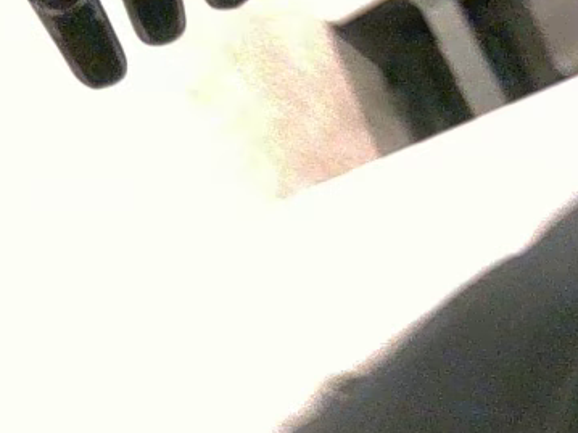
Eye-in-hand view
Q1. How far away does the surface at 60,161 sit from the point where this was shot, in cm? Format: JSON
A1. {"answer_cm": 90.1}

Q2. If you measured from the camera, how much farther would the surface at 287,86 be than the surface at 253,337, in cm? Format: JSON
A2. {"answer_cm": 89.8}

Q3. What is the depth value of the surface at 424,124, in cm? Format: JSON
A3. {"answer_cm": 173.8}

Q4. Compare the depth of the surface at 532,187 and the surface at 237,208; which is closer to the camera? Format: JSON
A4. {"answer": "surface at 532,187"}

Q5. So how far away from us is the surface at 279,345 in this picture, in cm? Format: JSON
A5. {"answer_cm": 48.6}

Q6. If you measured straight from the surface at 424,124 to the surface at 60,161 with a ruler, what would you get, in cm? Format: JSON
A6. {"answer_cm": 110.0}

